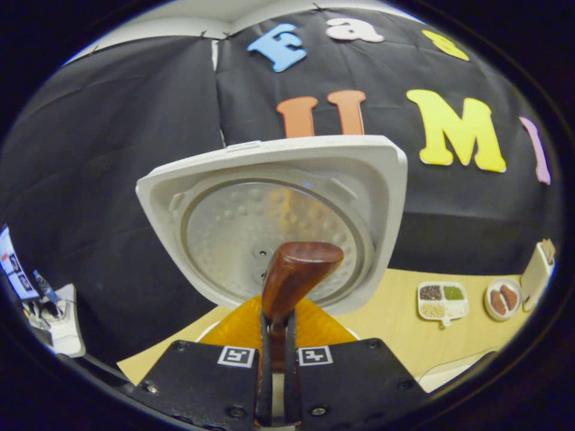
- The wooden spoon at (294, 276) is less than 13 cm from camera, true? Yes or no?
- Yes
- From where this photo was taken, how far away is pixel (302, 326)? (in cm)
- 9.0 cm
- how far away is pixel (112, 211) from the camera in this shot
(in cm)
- 62.5 cm
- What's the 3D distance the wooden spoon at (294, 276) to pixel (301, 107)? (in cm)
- 67.6 cm
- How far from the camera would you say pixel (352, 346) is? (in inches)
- 2.4 in
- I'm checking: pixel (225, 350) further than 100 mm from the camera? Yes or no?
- No
